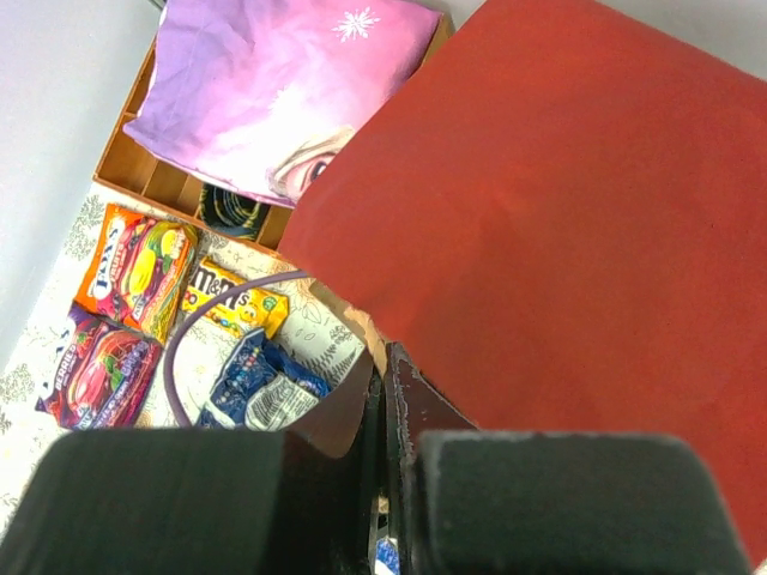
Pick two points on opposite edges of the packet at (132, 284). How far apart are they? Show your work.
True size ≈ 12.3 cm
Opposite edges: (120, 321), (155, 219)
Size in the image = √((155 - 120)² + (321 - 219)²) = 108 px
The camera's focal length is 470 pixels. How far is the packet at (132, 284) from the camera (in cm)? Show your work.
Depth = focal length · true size / size in the image = 470 · 12.3 / 108 = 53.5 cm
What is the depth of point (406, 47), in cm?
39.2
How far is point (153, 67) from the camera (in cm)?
49.1
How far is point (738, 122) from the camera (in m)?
0.24
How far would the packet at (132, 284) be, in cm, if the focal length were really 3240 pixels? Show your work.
Depth = focal length · true size / size in the image = 3240 · 12.3 / 108 = 369.0 cm
